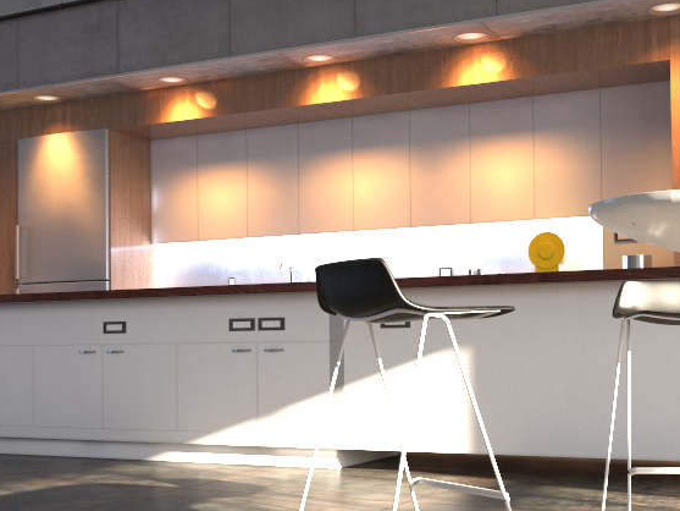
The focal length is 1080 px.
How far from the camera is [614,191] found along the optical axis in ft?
25.0

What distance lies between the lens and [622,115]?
300 inches

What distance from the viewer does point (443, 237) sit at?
8.41m

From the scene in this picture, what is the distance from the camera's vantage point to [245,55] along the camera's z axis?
7.82 m

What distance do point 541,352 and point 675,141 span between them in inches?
98.3

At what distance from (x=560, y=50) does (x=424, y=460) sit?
9.91 ft

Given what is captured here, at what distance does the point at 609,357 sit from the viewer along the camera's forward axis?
490cm

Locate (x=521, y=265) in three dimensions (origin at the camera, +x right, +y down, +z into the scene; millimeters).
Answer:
(1364, 80, 8113)

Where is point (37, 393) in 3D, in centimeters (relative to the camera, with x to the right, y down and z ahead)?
(-180, 82, 639)

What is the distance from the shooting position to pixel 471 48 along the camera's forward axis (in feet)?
24.9

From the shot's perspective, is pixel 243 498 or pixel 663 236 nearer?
pixel 663 236

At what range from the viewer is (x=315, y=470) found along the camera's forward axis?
5484 millimetres

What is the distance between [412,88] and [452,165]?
727 millimetres

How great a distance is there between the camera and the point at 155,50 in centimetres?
818

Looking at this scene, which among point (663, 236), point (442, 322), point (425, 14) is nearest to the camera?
point (663, 236)

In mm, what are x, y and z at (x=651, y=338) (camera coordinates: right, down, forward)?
(1394, 369, 4824)

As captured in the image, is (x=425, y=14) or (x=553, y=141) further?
(x=553, y=141)

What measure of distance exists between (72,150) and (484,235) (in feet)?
11.4

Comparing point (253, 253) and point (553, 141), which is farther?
point (253, 253)

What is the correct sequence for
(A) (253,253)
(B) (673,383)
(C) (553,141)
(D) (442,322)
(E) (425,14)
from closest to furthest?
(B) (673,383) < (D) (442,322) < (E) (425,14) < (C) (553,141) < (A) (253,253)

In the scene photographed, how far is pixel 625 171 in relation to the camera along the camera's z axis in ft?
24.9

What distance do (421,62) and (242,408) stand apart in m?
3.15

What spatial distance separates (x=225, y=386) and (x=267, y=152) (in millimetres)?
3461
